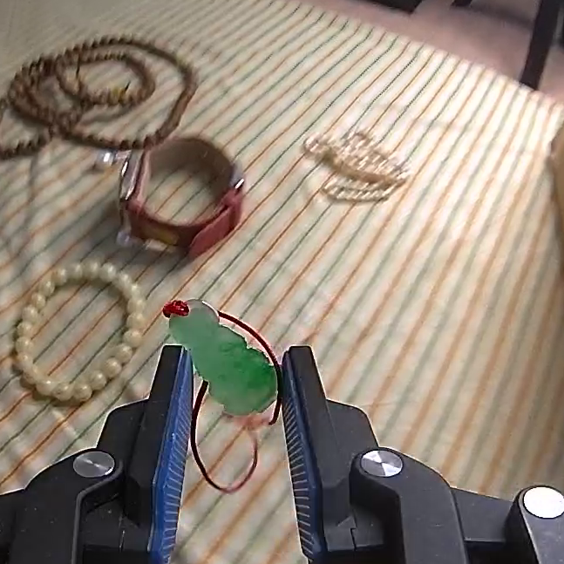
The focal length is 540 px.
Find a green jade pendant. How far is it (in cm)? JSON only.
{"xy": [240, 377], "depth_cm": 11.6}
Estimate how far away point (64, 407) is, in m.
0.193
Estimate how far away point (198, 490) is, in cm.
17.5
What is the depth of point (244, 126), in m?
0.292
